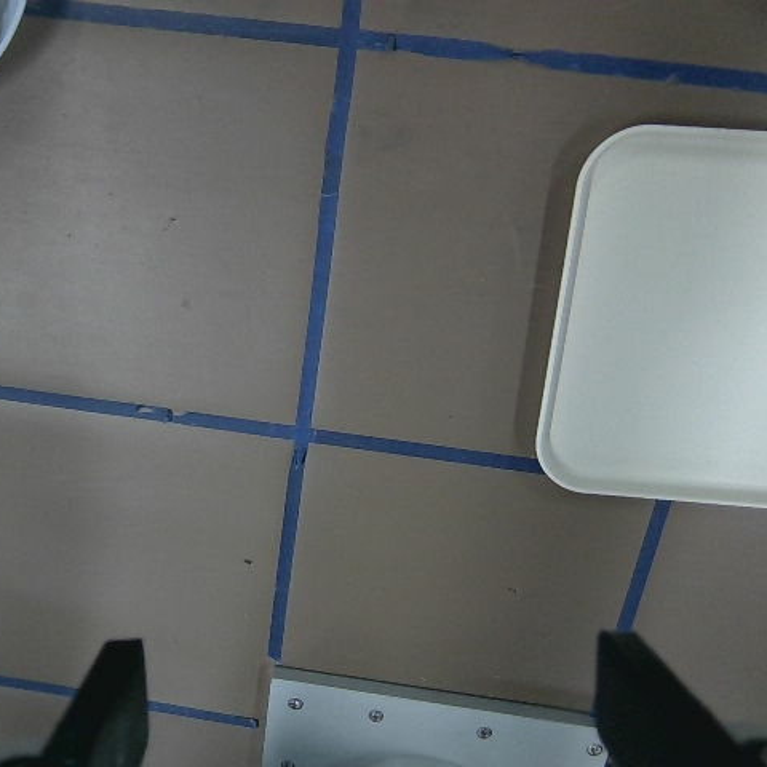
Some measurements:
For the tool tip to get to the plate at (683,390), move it 21.4 centimetres to the right, 2.7 centimetres up and 29.4 centimetres forward.
